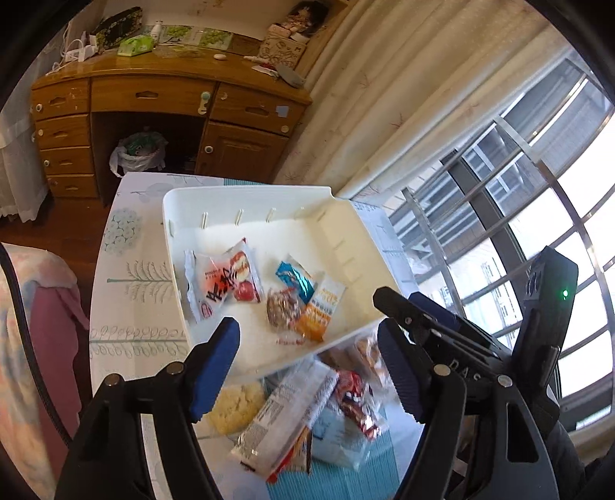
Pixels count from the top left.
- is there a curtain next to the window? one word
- Yes
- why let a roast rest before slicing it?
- Resting helps the meat hold on to its juices when you cut it.
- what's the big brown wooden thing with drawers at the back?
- It's a desk.
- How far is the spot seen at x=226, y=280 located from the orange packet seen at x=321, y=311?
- roughly 15.3 cm
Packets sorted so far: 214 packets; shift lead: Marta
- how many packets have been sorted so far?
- 214 packets have been sorted so far.
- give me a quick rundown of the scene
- A black gripper is over a table where a white tub holds several small wrapped packets, with more packets lying between the tub and the gripper. Behind it is a wooden piece of furniture with things on top. A window with metal bars and a pale curtain is on the right.
